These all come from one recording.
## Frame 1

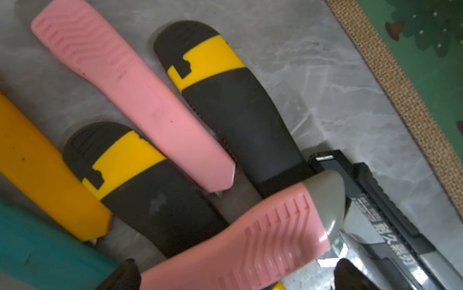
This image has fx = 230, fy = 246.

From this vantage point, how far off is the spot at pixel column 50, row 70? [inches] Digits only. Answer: 5.6
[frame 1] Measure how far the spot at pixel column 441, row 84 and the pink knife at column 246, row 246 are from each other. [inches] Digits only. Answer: 5.6
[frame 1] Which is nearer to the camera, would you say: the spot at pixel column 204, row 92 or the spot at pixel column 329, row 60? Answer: spot at pixel column 204, row 92
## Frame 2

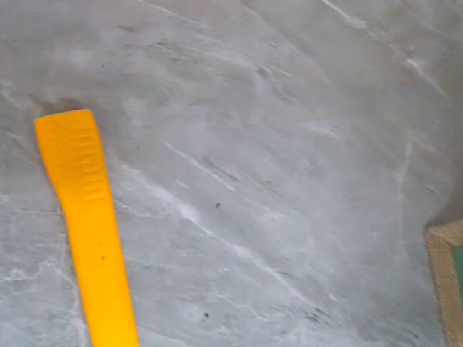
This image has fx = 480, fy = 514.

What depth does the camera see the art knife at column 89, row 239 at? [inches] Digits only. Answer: 10.2
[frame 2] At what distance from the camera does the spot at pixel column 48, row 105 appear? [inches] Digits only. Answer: 11.4
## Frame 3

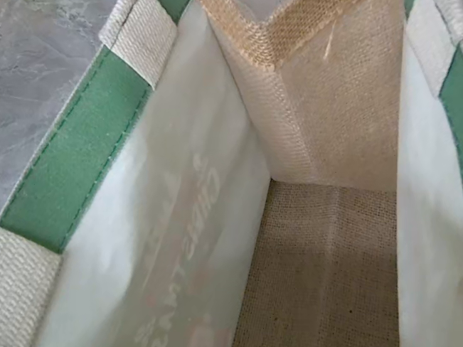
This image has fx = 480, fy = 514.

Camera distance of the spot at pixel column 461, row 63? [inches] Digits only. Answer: 6.4
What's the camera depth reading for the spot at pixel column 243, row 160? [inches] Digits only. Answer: 14.1
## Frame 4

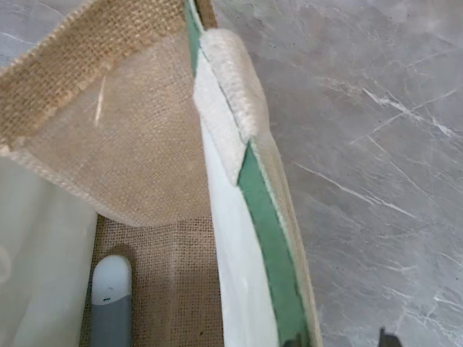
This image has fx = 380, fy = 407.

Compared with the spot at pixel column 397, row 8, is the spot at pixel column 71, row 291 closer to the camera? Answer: yes
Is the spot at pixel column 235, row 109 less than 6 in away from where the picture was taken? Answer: yes
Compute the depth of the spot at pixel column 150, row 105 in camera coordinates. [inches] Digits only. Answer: 7.1
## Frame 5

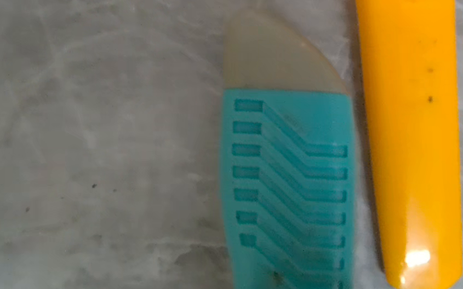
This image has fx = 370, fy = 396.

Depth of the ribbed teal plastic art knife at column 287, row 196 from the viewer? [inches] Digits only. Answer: 3.4
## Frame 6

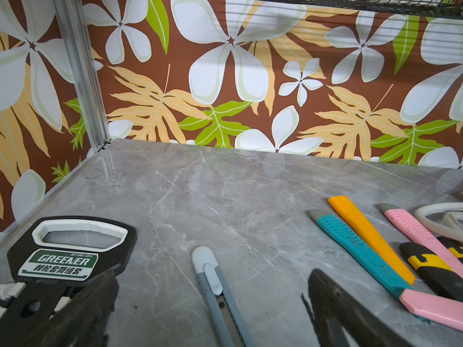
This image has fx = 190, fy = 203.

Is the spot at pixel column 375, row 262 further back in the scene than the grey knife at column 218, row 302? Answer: yes
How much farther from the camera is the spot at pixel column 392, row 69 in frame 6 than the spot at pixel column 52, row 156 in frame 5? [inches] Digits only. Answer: 13.5
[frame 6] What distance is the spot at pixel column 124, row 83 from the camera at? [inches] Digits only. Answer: 17.0
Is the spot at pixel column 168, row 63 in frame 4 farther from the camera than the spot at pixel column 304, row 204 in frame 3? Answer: no
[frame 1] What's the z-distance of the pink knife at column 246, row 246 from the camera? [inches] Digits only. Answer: 4.3
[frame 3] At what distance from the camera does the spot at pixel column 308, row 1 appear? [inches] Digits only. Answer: 8.9
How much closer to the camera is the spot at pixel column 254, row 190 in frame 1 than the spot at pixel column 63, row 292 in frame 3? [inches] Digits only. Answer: 2.8
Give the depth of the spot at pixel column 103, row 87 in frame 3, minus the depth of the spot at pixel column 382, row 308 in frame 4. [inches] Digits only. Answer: -2.9
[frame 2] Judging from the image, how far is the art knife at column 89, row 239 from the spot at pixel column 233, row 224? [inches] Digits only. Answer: 3.5
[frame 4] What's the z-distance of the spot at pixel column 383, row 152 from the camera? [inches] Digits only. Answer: 13.6
